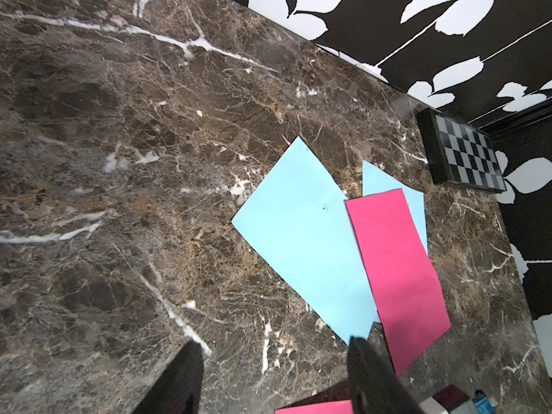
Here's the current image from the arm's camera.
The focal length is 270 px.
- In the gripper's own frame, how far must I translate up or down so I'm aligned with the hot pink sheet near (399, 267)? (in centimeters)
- 17.4 cm down
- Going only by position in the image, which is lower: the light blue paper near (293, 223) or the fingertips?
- The fingertips
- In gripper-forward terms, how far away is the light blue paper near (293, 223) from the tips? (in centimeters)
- Roughly 20.1 cm
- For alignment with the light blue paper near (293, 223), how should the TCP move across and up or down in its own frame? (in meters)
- 0.025 m to the right; 0.079 m down
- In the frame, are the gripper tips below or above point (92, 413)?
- Above
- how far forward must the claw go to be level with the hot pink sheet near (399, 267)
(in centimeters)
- Roughly 24.1 cm
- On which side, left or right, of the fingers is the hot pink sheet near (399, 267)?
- Right
